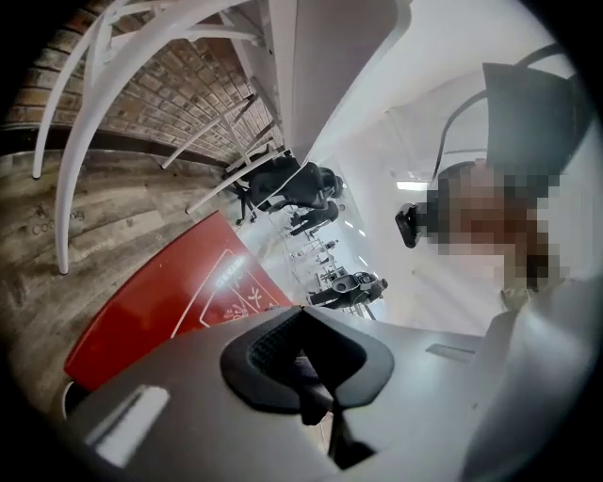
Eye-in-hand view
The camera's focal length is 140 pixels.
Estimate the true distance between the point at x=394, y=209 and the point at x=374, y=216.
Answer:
about 0.62 m
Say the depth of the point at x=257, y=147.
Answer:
about 1.55 m
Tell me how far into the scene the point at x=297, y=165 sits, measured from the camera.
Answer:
about 1.06 m
